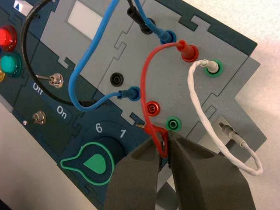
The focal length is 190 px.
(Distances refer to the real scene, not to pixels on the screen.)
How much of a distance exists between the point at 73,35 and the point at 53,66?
0.044m

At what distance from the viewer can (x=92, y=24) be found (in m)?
0.191

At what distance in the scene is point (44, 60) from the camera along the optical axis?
225mm

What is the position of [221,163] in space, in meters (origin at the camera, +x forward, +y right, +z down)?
(0.080, 0.036, 0.026)

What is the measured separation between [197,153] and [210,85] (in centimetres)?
7.1

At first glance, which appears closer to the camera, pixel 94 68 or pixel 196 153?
pixel 196 153

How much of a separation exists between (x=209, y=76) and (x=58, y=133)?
18.0 cm

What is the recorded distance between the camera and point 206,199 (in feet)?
0.222

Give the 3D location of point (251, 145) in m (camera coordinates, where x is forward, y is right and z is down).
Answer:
(0.134, 0.085, 0.030)

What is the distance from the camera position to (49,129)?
23.1 cm

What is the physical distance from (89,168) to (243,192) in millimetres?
146

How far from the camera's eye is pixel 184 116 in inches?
6.14

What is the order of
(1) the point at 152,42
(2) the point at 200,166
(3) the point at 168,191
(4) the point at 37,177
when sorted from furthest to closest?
(4) the point at 37,177 > (3) the point at 168,191 > (1) the point at 152,42 > (2) the point at 200,166

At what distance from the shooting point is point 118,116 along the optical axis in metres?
0.186

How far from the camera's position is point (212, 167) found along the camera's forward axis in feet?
0.254

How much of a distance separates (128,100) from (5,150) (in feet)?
1.274

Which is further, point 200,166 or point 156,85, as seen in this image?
point 156,85

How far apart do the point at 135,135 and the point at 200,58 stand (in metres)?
0.091

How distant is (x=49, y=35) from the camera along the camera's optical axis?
218 millimetres

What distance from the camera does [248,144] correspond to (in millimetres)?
135

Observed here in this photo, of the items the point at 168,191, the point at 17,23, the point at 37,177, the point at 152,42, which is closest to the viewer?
the point at 152,42

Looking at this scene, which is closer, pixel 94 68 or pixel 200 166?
pixel 200 166

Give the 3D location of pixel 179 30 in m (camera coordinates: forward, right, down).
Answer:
(0.152, 0.033, -0.062)
